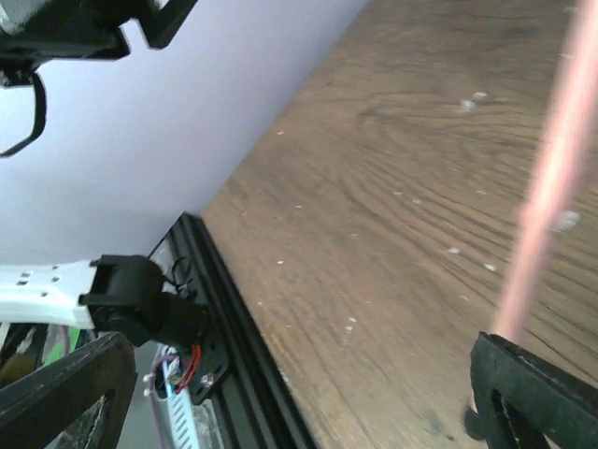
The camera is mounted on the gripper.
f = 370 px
camera depth of the surface at column 91, row 401: 75 mm
the surface at column 91, row 401 ↔ the black base rail at column 244, row 347 distance: 359 mm
3D distance between the surface at column 588, row 261 and the surface at column 257, row 260: 349 mm
closer one (the surface at column 588, row 261, the black base rail at column 244, row 347): the surface at column 588, row 261
the surface at column 334, row 50 depth from viewpoint: 636 mm
nearer item, the surface at column 49, row 137 vs the surface at column 496, row 347: the surface at column 496, row 347
the surface at column 257, row 260 camera distance: 486 mm
